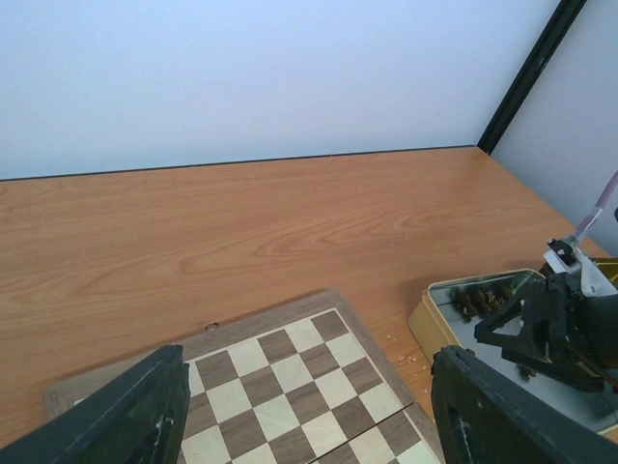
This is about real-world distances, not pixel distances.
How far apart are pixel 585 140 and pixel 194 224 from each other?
731mm

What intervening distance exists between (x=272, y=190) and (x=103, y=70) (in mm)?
270

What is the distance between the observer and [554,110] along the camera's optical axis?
0.753 m

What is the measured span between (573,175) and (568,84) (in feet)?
0.576

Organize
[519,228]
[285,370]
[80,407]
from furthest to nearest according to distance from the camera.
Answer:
[519,228]
[285,370]
[80,407]

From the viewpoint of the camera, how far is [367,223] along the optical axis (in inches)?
22.43

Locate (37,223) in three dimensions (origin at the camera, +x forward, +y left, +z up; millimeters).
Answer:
(447, 321, 11)

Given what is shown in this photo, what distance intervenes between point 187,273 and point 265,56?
324 millimetres

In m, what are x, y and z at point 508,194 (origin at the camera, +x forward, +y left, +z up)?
(0.719, -0.388, 0.073)

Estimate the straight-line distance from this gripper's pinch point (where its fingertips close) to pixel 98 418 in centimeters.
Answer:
5.0

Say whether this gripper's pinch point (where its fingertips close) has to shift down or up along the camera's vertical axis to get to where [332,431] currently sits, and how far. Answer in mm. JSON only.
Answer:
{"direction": "down", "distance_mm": 132}

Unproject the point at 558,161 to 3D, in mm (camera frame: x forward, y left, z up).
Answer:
(762, -515, 145)

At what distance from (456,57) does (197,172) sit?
1.658 ft

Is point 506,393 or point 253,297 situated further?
point 253,297

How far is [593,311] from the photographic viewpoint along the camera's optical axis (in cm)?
29.7

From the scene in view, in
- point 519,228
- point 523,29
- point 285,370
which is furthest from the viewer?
point 523,29

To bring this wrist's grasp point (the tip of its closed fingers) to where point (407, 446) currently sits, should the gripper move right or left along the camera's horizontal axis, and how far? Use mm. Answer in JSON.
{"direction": "right", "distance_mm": 86}

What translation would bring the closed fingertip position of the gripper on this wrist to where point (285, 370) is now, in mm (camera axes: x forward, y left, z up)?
(253, 20, -92)

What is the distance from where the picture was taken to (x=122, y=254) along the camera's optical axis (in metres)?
0.438

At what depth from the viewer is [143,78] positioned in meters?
0.491

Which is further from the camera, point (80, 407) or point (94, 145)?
point (94, 145)

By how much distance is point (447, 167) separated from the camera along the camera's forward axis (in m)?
0.749

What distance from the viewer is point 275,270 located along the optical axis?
1.535ft

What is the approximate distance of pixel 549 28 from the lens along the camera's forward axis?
715 millimetres

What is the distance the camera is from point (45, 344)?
13.62 inches

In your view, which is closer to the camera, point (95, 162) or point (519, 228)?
point (95, 162)

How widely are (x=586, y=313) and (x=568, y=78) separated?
62.4cm
